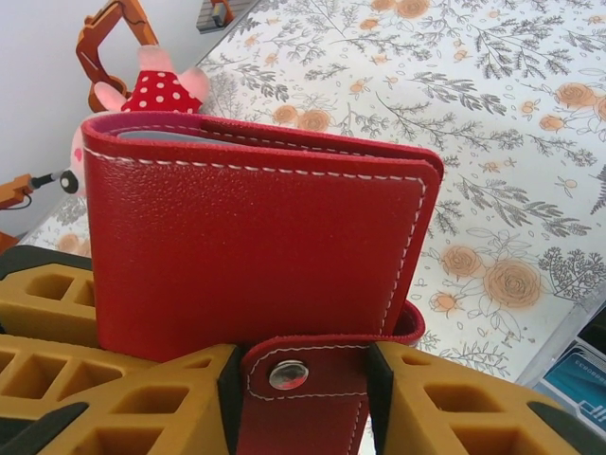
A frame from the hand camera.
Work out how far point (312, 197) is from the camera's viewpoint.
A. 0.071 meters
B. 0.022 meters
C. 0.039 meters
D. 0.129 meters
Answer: A
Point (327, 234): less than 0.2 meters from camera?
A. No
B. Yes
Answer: B
